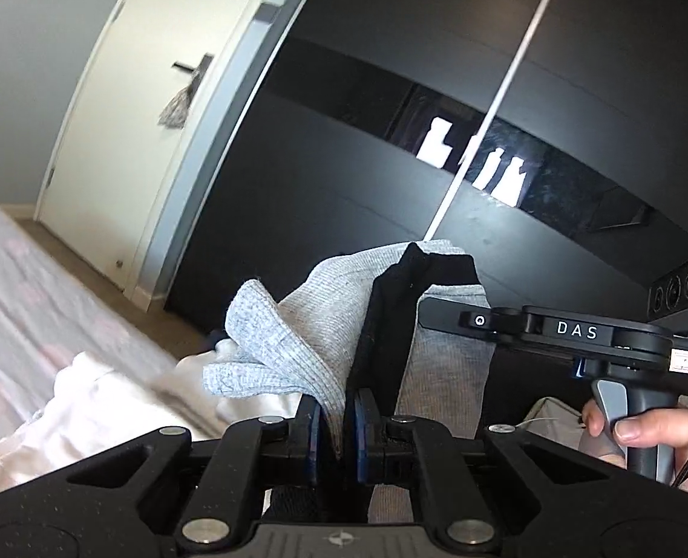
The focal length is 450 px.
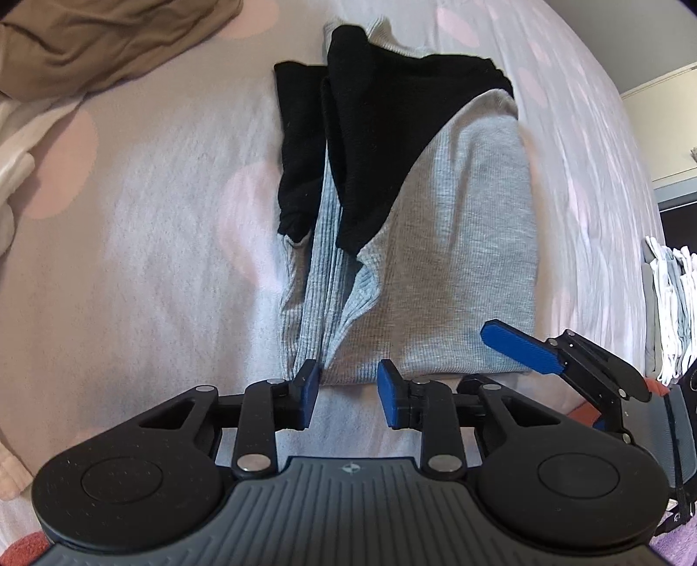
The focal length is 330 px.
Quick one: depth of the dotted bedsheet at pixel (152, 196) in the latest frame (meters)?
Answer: about 0.14 meters
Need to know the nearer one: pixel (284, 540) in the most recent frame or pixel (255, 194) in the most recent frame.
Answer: pixel (284, 540) in the most recent frame
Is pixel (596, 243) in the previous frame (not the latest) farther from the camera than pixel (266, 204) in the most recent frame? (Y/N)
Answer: Y
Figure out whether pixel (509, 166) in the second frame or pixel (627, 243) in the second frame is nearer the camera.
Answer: pixel (509, 166) in the second frame
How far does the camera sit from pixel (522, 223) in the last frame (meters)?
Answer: about 0.21 meters
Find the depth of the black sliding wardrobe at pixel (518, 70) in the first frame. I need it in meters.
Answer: about 1.37 meters
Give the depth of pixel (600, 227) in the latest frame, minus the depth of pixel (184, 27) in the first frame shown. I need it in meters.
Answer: -1.25 meters
